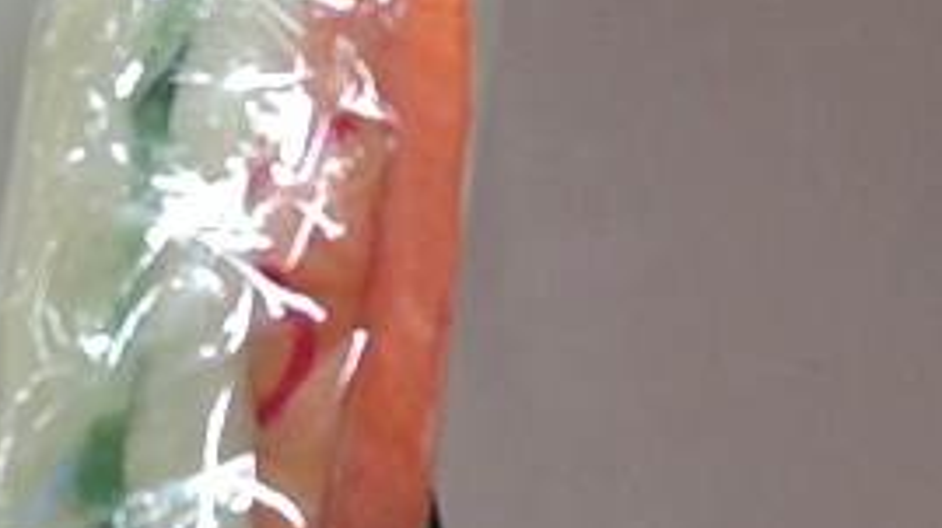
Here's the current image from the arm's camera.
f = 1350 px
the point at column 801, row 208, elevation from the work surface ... 0.0 inches.
